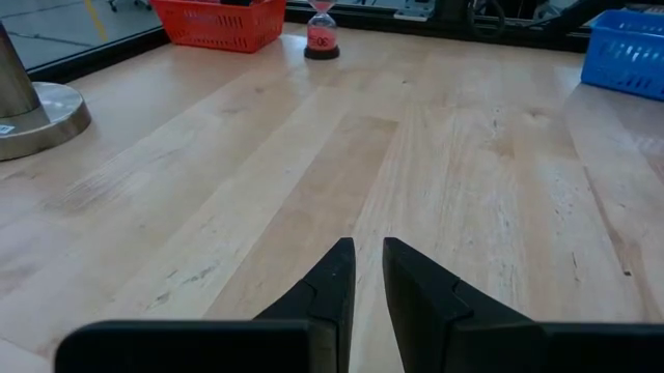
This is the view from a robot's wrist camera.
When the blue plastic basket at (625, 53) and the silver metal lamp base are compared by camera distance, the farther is the blue plastic basket.
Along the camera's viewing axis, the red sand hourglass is 409 millimetres out.
